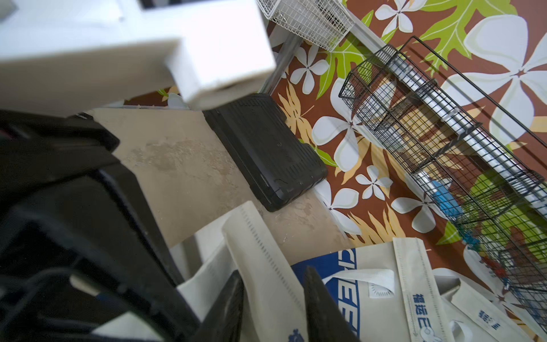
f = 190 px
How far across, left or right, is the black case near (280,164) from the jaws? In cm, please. Approximately 1.7 cm right.
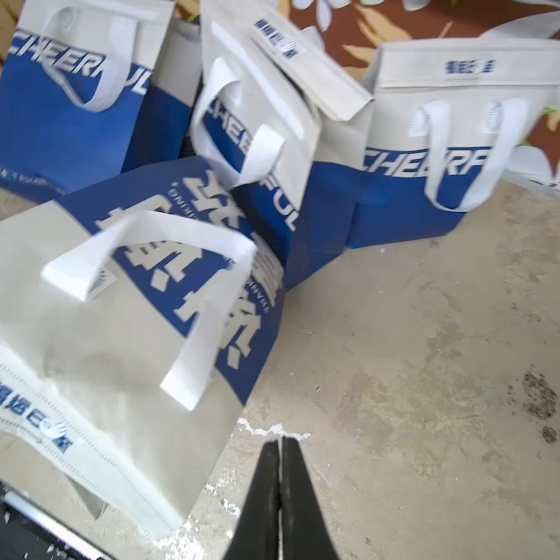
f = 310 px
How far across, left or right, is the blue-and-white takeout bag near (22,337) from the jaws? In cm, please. Approximately 13.1 cm left.
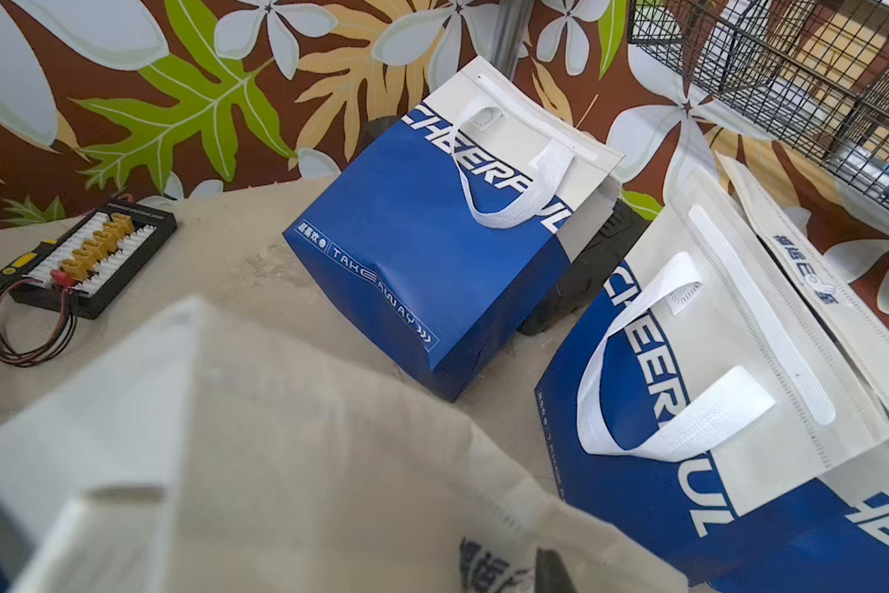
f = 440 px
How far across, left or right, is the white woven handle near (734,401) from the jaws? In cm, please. Approximately 12.8 cm right.
